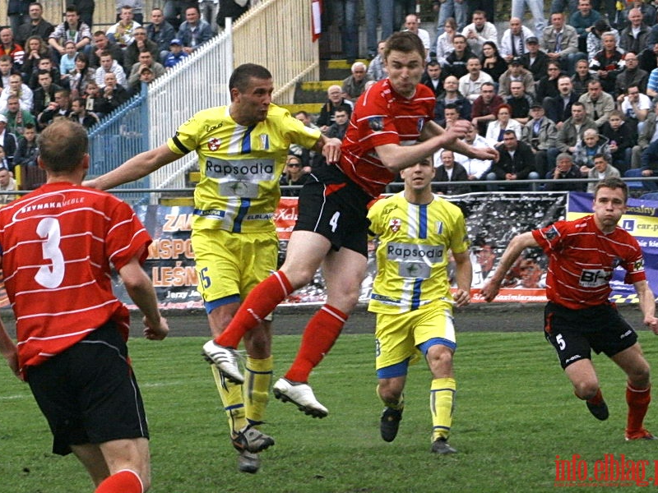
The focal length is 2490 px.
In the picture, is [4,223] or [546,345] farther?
[546,345]

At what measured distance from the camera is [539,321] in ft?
106

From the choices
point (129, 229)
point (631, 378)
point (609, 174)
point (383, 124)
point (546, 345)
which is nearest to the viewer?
point (129, 229)

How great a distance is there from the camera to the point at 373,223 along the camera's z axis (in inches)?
741

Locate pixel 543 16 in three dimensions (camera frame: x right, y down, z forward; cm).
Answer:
(360, -388, 4182)

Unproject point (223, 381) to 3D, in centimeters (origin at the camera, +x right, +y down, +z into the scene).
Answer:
(-68, 87, 1596)

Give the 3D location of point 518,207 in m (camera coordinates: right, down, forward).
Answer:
(2.54, -0.52, 33.38)

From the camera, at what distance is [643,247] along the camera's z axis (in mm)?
32139

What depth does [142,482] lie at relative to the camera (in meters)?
10.8

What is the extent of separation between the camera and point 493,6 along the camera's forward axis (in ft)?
143

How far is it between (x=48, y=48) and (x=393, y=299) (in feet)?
95.4

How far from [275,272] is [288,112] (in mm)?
1486

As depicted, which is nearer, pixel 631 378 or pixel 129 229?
pixel 129 229

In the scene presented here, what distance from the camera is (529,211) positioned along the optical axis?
109ft

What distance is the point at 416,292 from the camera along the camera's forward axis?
724 inches

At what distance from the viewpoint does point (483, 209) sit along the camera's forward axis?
33570 millimetres

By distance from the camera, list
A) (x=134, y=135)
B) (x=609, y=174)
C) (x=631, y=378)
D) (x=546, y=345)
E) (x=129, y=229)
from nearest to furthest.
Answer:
1. (x=129, y=229)
2. (x=631, y=378)
3. (x=546, y=345)
4. (x=609, y=174)
5. (x=134, y=135)

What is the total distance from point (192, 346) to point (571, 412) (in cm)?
1000

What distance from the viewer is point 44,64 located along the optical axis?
45.0 meters

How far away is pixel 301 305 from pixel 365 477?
62.3 feet

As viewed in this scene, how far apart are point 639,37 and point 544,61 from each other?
1.50m

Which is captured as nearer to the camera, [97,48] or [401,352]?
[401,352]

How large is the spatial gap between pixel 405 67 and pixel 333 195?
0.97 metres
